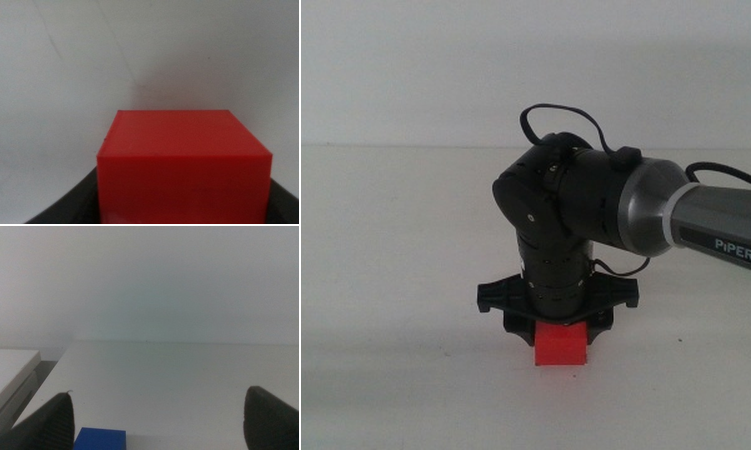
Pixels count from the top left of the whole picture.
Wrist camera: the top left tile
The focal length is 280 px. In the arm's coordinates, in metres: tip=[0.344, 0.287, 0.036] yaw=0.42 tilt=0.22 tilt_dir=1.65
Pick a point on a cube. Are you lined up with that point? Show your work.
Cube: pixel (182, 165)
Where the gripper would land: (168, 174)
Gap right in the image ≈ -0.002 m
Gap up in the image ≈ 0.023 m
Image right, in the arm's axes = (cos(yaw), sin(yaw)) = (cos(0.42), sin(0.42)) = (0.913, 0.408)
Image up, in the arm's axes = (-sin(yaw), cos(yaw)) = (-0.408, 0.913)
Move = gap right × image right + gap up × image up = -0.002 × (0.913, 0.408) + 0.023 × (-0.408, 0.913) = (-0.011, 0.020) m
Target = tip + move = (0.344, 0.287) + (-0.011, 0.020) = (0.333, 0.307) m
Length of the move = √((-0.011)² + 0.020²) = 0.023 m
Lined up (within 0.02 m)? 0.023 ≥ 0.02, so no
